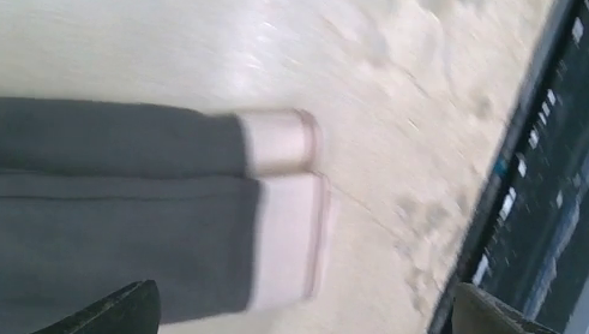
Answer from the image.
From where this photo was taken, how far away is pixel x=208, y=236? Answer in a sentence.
Relative to the camera, pixel x=208, y=236 sits at a depth of 22.2 cm.
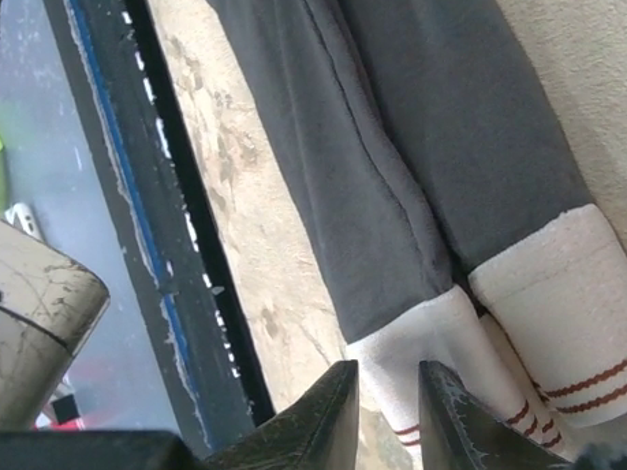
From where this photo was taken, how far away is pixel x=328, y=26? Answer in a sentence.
Relative to the camera, pixel x=328, y=26 sits at a depth of 14.6 cm.
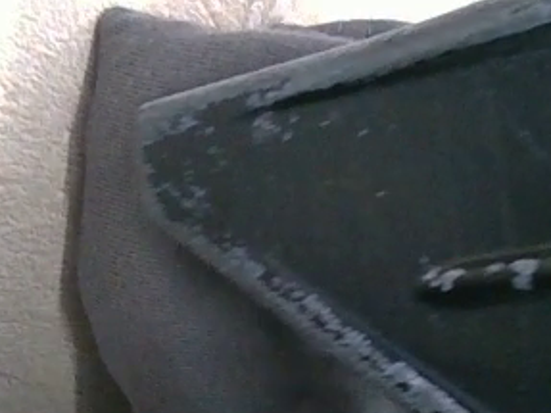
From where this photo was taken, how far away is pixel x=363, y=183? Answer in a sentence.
Relative to the camera, pixel x=363, y=183 sits at a depth of 8.3 cm.
